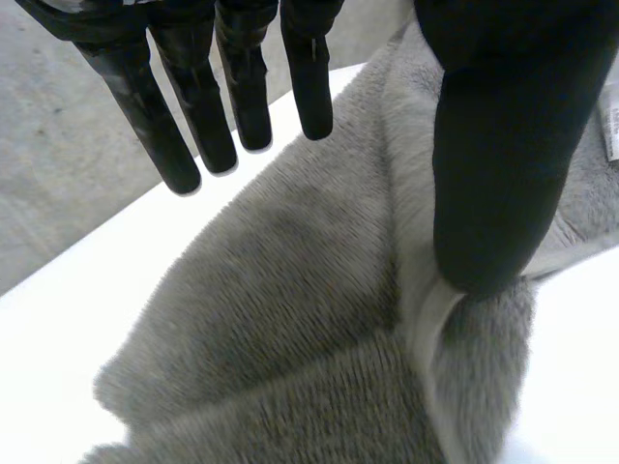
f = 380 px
Which lies at a shorter distance from the camera: the spot at (82, 295) or the spot at (51, 394)?
Answer: spot at (51, 394)
Looking at this photo, what's the depth of the spot at (46, 447)? (Unit: centimetres) Number only.
Answer: 31.2
depth from camera for the spot at (51, 62)
(Unit: centimetres) Number only.
Answer: 52.9
In this image, which is closer: the spot at (272, 34) or the spot at (86, 217)?
Answer: spot at (86, 217)
